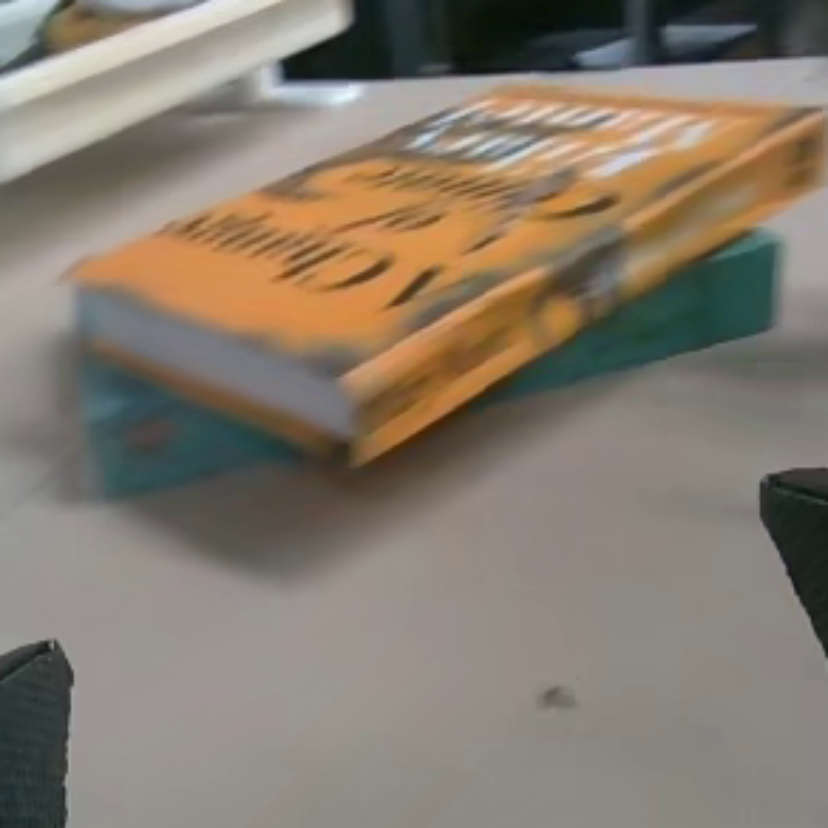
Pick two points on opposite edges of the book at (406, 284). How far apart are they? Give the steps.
Real span ≈ 23.3 cm
Endpoints: (162, 385), (826, 112)
Span in pixels = √((826 − 162)² + (385 − 112)²) = 718 px
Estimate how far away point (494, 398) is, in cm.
36.5
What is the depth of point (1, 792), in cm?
9.1
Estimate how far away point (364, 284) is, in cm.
32.7
